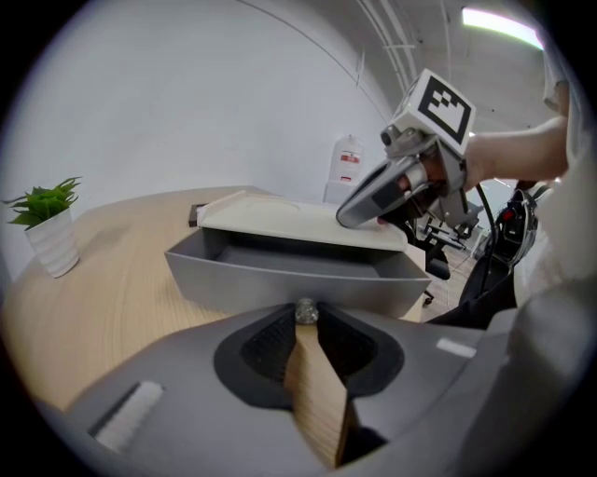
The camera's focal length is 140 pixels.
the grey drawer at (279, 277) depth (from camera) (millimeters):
106
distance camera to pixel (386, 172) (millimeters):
120
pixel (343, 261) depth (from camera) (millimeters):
198
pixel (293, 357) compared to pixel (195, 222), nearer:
pixel (293, 357)
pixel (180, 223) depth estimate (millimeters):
272
